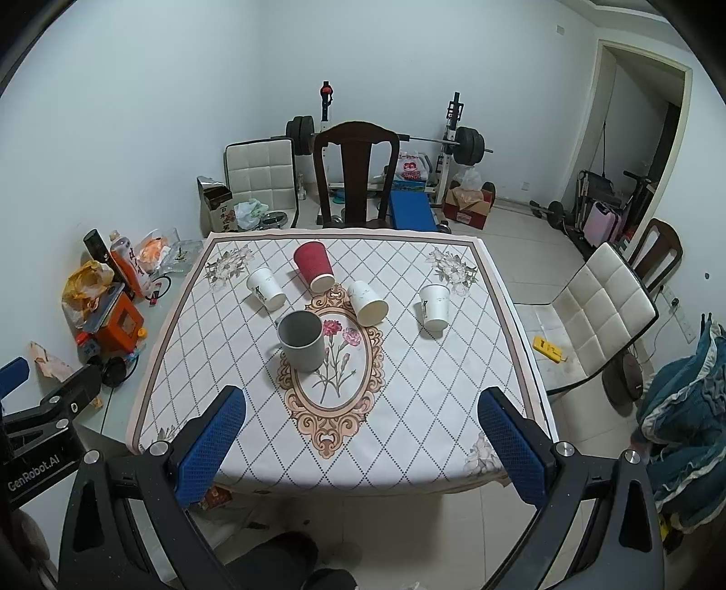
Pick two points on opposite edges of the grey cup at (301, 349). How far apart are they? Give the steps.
Physical span ≈ 12.2 cm
Opposite edges: (298, 310), (303, 372)
Span in the image = √((303 − 298)² + (372 − 310)²) = 62 px
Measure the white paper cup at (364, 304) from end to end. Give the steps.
Physical span ≈ 10.4 cm
Opposite edges: (348, 288), (380, 321)
Span in the image = √((380 − 348)² + (321 − 288)²) = 46 px
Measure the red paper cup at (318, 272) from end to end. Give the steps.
Physical span ≈ 13.0 cm
Opposite edges: (304, 243), (327, 289)
Span in the image = √((327 − 304)² + (289 − 243)²) = 51 px
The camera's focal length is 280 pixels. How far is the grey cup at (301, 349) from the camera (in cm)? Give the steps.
Depth = focal length × physical span ÷ span in the image = 280 × 12.2 ÷ 62 = 55.1 cm
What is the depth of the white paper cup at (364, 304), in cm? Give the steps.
Depth = focal length × physical span ÷ span in the image = 280 × 10.4 ÷ 46 = 63.3 cm
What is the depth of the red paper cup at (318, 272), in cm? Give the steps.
Depth = focal length × physical span ÷ span in the image = 280 × 13.0 ÷ 51 = 71.4 cm
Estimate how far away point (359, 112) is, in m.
1.922
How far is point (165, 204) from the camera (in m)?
0.865
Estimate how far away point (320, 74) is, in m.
1.631
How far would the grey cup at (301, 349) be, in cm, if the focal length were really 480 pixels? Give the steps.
Depth = focal length × physical span ÷ span in the image = 480 × 12.2 ÷ 62 = 94.5 cm
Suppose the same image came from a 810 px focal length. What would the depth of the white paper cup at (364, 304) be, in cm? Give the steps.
Depth = focal length × physical span ÷ span in the image = 810 × 10.4 ÷ 46 = 183.1 cm
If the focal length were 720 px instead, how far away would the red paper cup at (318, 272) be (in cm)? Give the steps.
Depth = focal length × physical span ÷ span in the image = 720 × 13.0 ÷ 51 = 183.5 cm
